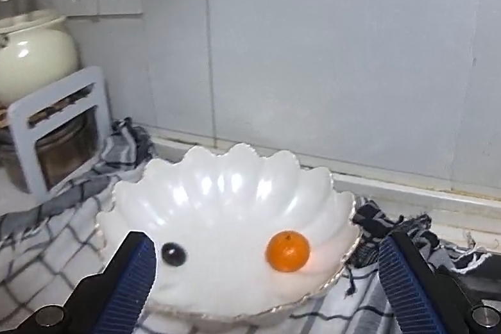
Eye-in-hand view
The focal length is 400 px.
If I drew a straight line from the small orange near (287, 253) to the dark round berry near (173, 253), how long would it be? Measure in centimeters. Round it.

Close to 12 cm.

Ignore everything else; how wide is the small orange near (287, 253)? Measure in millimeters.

About 47 mm, judging by the image.

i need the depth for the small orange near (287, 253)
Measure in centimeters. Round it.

Estimated at 40 cm.

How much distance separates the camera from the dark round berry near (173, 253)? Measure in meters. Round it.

The camera is 0.41 m from the dark round berry near (173, 253).

